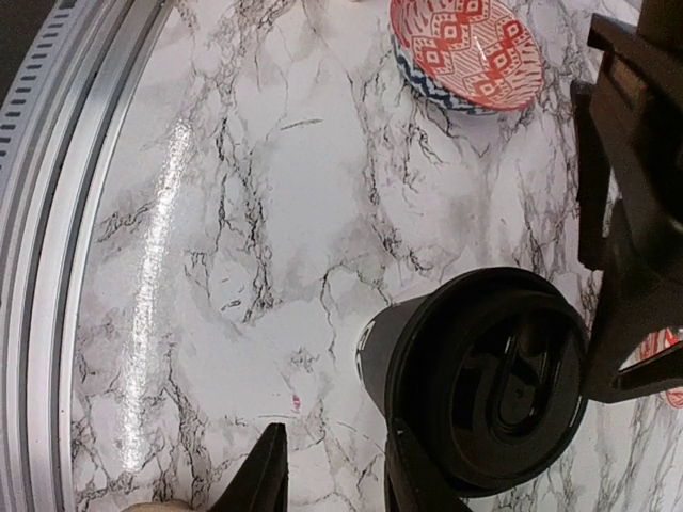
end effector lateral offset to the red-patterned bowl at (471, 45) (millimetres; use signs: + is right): 111
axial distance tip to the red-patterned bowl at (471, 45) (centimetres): 23.5
